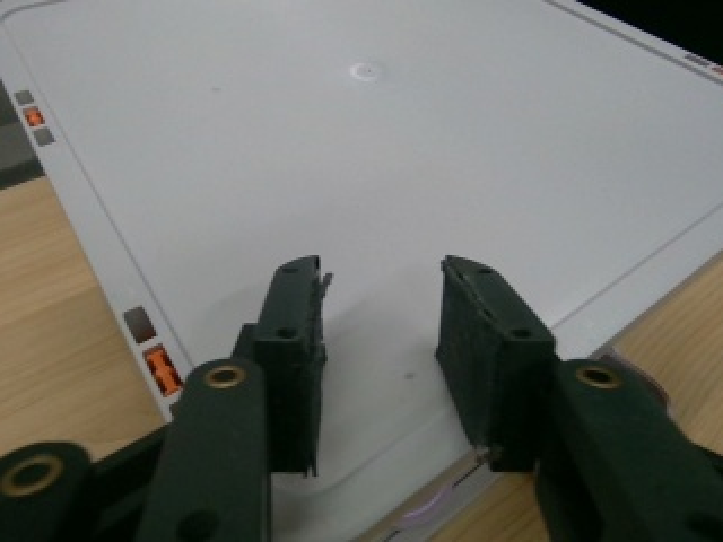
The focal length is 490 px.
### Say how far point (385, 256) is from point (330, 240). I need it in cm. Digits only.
1.5

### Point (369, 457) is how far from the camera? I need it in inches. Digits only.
3.7

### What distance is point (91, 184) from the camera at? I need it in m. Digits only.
0.136

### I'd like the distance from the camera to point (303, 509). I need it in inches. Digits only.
3.4

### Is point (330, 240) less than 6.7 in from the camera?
Yep.

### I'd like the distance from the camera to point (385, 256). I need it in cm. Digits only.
12.9

